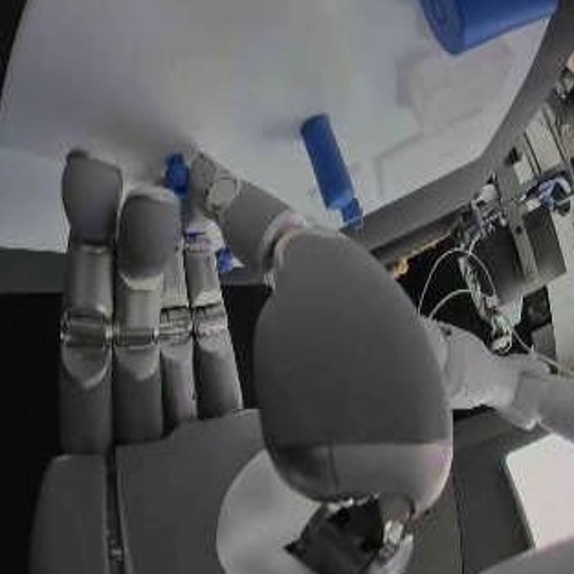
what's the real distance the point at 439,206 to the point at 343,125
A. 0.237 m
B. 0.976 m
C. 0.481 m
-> C.
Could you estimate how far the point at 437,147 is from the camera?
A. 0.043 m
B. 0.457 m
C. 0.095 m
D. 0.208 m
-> D.
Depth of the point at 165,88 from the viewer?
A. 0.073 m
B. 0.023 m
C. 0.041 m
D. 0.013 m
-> A.
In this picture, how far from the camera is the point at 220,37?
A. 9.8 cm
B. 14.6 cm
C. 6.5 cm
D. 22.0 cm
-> C.
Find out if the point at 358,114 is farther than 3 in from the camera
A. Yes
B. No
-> A.
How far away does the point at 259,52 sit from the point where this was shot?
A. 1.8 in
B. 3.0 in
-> B.
